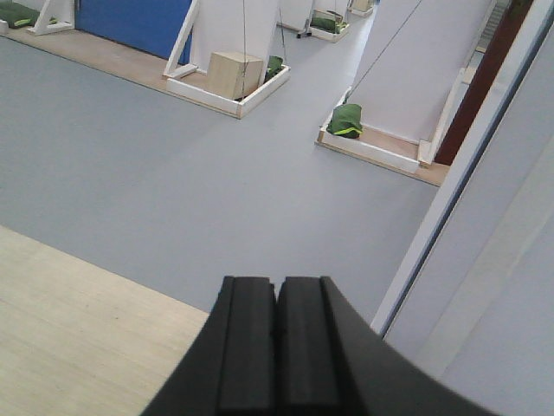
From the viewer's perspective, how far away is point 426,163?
261.5cm

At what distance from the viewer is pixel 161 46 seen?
320.3 cm

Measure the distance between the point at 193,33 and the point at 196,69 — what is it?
247 millimetres

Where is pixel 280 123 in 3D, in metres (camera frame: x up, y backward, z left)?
(0.466, -2.762, -0.015)

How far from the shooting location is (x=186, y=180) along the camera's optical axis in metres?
1.97

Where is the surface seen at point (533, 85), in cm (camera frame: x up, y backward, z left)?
(6.9, -27.1, -16.0)

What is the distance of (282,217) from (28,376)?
1.10m

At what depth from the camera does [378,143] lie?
2.76 meters

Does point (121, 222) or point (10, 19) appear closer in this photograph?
point (121, 222)

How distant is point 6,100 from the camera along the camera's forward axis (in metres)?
2.24

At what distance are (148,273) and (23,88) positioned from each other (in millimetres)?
1615

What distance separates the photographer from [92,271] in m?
1.38

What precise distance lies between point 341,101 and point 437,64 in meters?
0.70

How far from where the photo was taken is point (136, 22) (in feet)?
10.40

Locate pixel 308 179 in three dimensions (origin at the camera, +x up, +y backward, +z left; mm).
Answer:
(82, -2231, -161)

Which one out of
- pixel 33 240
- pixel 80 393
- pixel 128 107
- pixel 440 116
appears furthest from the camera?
pixel 440 116

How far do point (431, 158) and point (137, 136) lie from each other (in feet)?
5.69

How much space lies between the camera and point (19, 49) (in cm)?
283.7

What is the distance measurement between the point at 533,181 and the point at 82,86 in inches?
106.80

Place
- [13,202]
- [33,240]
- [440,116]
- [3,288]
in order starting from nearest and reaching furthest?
[3,288]
[33,240]
[13,202]
[440,116]

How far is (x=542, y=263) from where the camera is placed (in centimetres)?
33.1

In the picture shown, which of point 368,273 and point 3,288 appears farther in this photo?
point 368,273

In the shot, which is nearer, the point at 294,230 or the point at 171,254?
the point at 171,254
